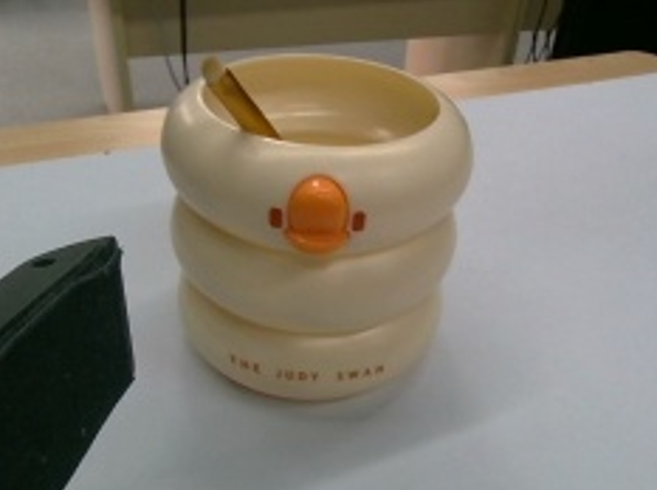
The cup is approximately 9.6 cm in width.
